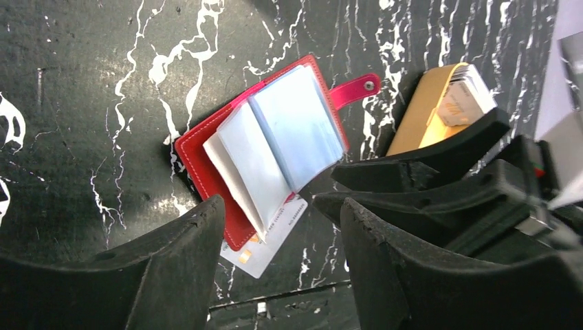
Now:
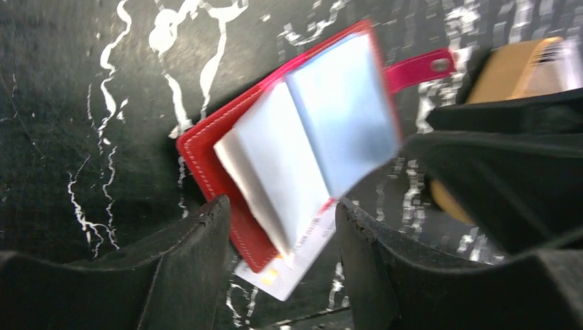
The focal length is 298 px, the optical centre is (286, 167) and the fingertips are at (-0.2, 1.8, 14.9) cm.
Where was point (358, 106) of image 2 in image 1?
[308, 120]
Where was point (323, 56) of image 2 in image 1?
[277, 83]
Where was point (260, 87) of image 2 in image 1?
[231, 105]
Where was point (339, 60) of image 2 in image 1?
[290, 85]
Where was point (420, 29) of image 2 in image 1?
[357, 60]
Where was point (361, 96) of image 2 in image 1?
[310, 112]
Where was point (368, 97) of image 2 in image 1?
[316, 113]
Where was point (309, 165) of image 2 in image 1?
[273, 166]
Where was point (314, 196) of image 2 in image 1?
[279, 191]
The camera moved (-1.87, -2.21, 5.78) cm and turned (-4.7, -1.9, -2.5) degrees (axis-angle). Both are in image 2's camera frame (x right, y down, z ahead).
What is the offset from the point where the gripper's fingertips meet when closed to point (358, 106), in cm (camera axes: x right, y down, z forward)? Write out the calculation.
Match in image 1: (308, 120)
Lens distortion: small
With the camera's turn undone = (308, 120) rotated by (4.7, 1.9, 2.5) degrees = (321, 96)
Shift in x = 321 - 358 = -37 px
Pixels from centre = 321 - 286 = 35 px
Depth = (focal length · move right - pixels from centre · move ahead) / shift = (298 · (-1.87) - 35 · 5.78) / (-37) = (-557.26 - 202.3) / (-37) = -759.56 / (-37) = 20.5 cm
Right of the camera = (x - centre x) · depth / focal length = (358 - 286) · 20.5 / 298 = 5.0 cm
Down from the camera = (y - centre y) · depth / focal length = (106 - 167) · 20.5 / 298 = -4.2 cm
From the fingertips = (right, down, depth) - fingertips = (5.0, -4.2, 20.5) - (-0.2, 1.8, 14.9) = (5.2, -6.0, 5.6) cm
Would the fingertips close on that exact spot? no
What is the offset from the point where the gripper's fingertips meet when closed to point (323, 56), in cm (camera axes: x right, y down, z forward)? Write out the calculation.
Match in image 1: (277, 83)
Lens distortion: small
With the camera's turn undone = (277, 83) rotated by (4.7, 1.9, 2.5) degrees = (291, 56)
Shift in x = 291 - 323 = -32 px
Pixels from centre = 291 - 286 = 5 px
Depth = (focal length · move right - pixels from centre · move ahead) / shift = (298 · (-1.87) - 5 · 5.78) / (-32) = (-557.26 - 28.9) / (-32) = -586.16 / (-32) = 18.3 cm
Right of the camera = (x - centre x) · depth / focal length = (323 - 286) · 18.3 / 298 = 2.3 cm
Down from the camera = (y - centre y) · depth / focal length = (56 - 167) · 18.3 / 298 = -6.8 cm
From the fingertips = (right, down, depth) - fingertips = (2.3, -6.8, 18.3) - (-0.2, 1.8, 14.9) = (2.5, -8.6, 3.4) cm
Would the fingertips close on that exact spot? no
